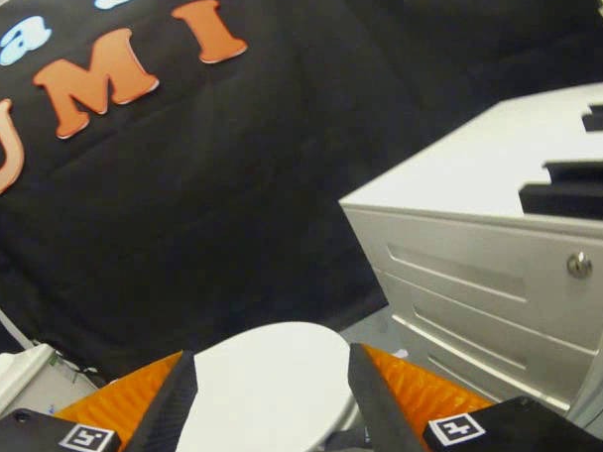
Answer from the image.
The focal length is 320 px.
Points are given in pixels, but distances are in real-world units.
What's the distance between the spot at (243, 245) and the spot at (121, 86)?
I'd say 73.2 cm.

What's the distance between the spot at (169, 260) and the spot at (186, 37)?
I'd say 87.5 cm.

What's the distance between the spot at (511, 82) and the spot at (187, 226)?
I'd say 138.3 cm.

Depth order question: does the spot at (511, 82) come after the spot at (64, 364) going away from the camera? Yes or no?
yes

